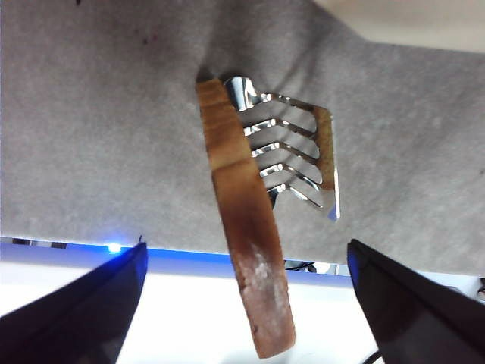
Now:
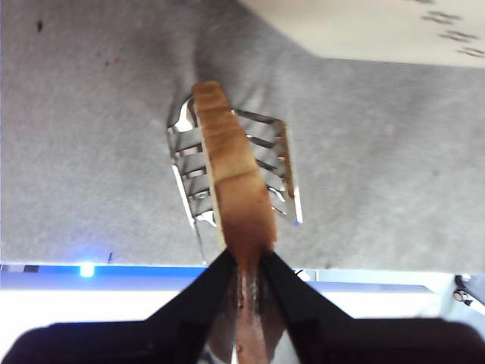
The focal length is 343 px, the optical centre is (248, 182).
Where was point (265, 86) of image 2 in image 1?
[307, 70]
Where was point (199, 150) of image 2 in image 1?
hidden
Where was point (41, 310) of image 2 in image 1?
hidden
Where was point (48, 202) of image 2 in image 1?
[81, 182]
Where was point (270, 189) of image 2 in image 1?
[305, 179]
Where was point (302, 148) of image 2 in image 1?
[341, 138]
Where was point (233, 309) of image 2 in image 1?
on the gripper
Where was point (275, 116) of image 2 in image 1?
[315, 103]
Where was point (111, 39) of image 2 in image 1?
[150, 14]
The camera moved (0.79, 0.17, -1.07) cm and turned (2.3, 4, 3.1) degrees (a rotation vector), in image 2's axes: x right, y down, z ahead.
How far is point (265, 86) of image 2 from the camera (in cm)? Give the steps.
In image 1: (307, 70)
Lens distortion: small
Without the rotation = (307, 70) rotated by (-2.3, -4, -3.1) degrees = (276, 84)
Disparity in x = 276 - 265 = 11 px
Pixels from centre = 276 - 248 = 28 px
Depth = (focal length × move right - pixels from centre × move ahead) / disparity = (343 × 0.79 - 28 × (-1.07)) / 11 = (270.97 - (-29.96)) / 11 = 300.93 / 11 = 27.4 cm
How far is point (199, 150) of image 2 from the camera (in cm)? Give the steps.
In image 1: hidden, so can't triangulate
Depth by eye ≈ 26.0 cm
